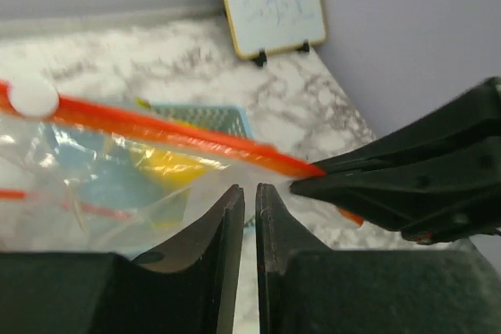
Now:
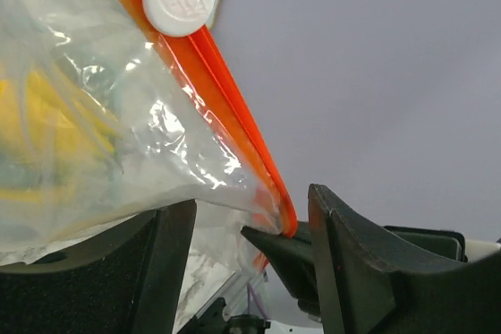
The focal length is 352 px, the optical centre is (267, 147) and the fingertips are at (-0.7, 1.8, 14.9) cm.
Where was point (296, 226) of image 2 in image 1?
[315, 167]
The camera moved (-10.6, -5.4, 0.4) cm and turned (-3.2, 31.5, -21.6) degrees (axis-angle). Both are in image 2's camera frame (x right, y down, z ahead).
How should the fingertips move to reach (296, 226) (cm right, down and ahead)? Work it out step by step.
In image 1: (315, 167)
Lens distortion: small
Corrected for the turn = (315, 167) rotated by (3.2, -31.5, 21.6) degrees = (109, 127)
Shift in x = 109 − 296 = -187 px
Pixels from centre = 109 − 267 = -158 px
Depth = (focal length × move right − pixels from centre × move ahead) ÷ shift = (352 × (-10.6) − (-158) × 0.4) ÷ (-187) = (-3731.2 − (-63.2)) ÷ (-187) = -3668 ÷ (-187) = 19.6 cm
Right of the camera = (x − centre x) × depth ÷ focal length = (296 − 267) × 19.6 ÷ 352 = 1.6 cm
Down from the camera = (y − centre y) × depth ÷ focal length = (226 − 147) × 19.6 ÷ 352 = 4.4 cm
Offset = (right, down, depth) − fingertips = (1.6, 4.4, 19.6) − (-0.7, 1.8, 14.9) = (2.3, 2.6, 4.7) cm
Would closing now pinch that exact spot? no
